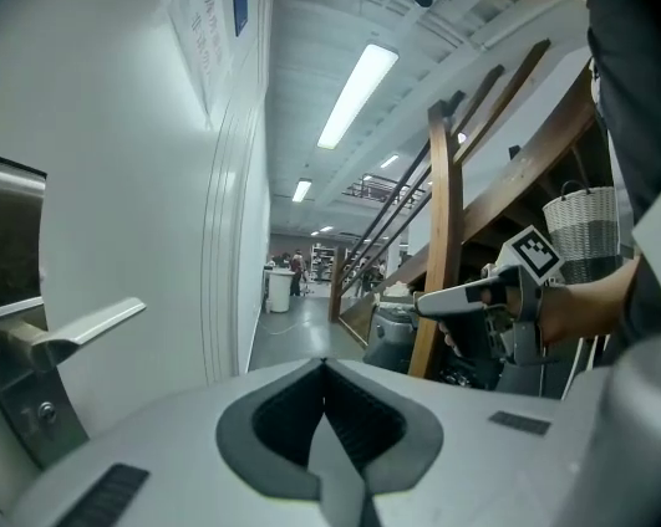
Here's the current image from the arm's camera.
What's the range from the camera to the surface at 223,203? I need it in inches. 26.6 in.
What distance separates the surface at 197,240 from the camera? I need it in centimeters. 47.7 cm.
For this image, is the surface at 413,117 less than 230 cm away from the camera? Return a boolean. True
